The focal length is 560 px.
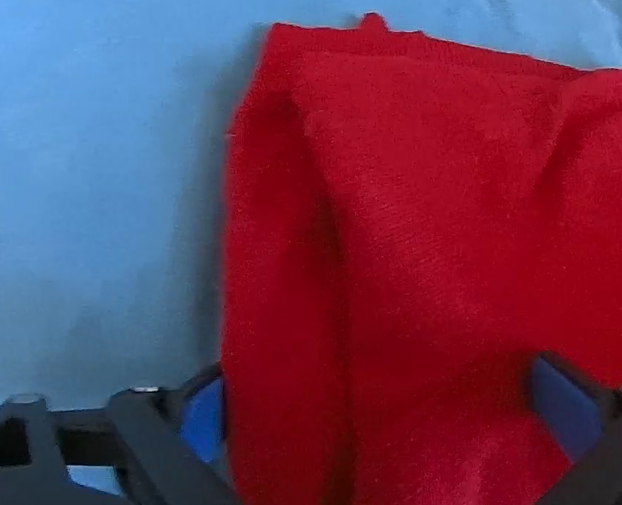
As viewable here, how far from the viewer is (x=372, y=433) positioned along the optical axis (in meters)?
0.135

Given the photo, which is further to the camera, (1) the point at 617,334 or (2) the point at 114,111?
(2) the point at 114,111

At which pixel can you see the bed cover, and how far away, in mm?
(25, 18), 198 mm

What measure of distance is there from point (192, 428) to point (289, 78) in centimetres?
12.2

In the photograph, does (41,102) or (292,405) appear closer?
(292,405)

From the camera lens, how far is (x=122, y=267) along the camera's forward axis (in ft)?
0.523

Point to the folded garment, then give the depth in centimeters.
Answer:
[473, 241], 16.3 centimeters

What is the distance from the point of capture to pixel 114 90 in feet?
0.628

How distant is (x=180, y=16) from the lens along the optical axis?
21.9 cm

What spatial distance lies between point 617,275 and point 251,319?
122 mm

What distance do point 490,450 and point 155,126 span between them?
15.0 centimetres

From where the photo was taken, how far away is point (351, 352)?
0.476ft

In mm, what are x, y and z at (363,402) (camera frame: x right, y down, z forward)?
(13, 39, 139)

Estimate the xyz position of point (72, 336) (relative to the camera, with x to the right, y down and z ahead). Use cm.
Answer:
(-6.8, 2.4, 14.6)

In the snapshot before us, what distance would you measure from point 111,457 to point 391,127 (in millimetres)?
130

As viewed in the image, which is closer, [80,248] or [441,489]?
[441,489]

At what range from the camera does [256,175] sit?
0.171 meters

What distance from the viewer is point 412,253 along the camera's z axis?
15.2cm

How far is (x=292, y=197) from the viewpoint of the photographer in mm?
169
